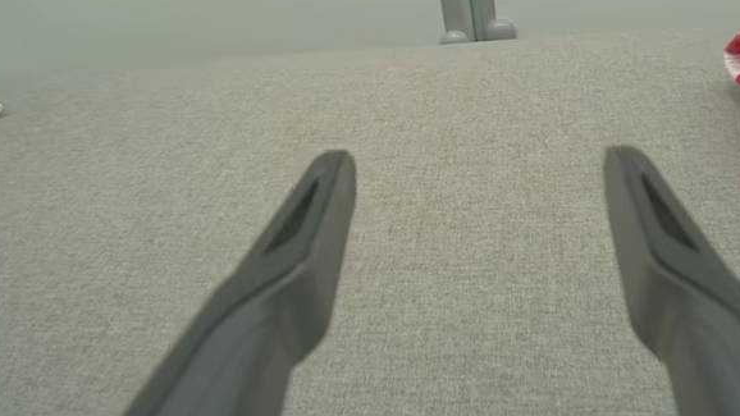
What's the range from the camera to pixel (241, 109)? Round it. 42 cm.
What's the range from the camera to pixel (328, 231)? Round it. 9 cm.
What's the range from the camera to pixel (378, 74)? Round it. 43 cm.
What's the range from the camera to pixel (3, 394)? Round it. 27 cm.
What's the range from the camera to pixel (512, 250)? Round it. 27 cm.
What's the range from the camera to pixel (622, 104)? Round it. 34 cm.
